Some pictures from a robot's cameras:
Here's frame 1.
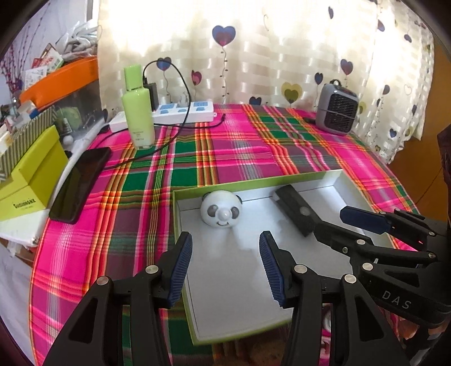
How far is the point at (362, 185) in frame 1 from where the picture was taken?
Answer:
252 mm
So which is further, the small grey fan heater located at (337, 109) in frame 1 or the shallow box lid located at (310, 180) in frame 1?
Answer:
The small grey fan heater
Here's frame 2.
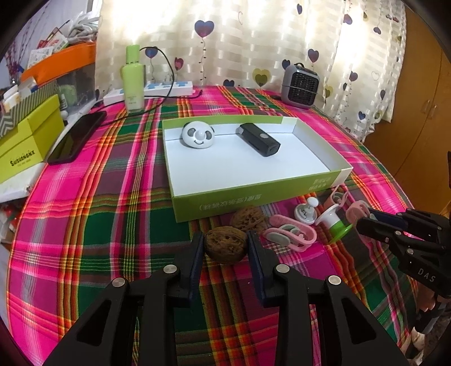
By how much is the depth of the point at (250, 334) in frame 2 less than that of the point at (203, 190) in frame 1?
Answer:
89 mm
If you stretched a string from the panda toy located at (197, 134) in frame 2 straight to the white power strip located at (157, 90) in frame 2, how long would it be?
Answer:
274 mm
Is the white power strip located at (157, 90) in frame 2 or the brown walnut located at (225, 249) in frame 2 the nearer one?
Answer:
The brown walnut
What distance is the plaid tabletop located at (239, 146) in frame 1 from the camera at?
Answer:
294 mm
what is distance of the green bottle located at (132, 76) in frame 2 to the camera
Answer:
252 mm
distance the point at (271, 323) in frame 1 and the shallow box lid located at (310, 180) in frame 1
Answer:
181 mm
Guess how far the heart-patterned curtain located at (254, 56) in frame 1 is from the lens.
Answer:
375 mm
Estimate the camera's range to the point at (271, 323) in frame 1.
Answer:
120 mm
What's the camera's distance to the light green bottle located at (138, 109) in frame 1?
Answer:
233 mm
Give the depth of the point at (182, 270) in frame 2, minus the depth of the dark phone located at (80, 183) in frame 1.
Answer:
-131 mm
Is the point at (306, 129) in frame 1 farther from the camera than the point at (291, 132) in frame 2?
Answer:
Yes
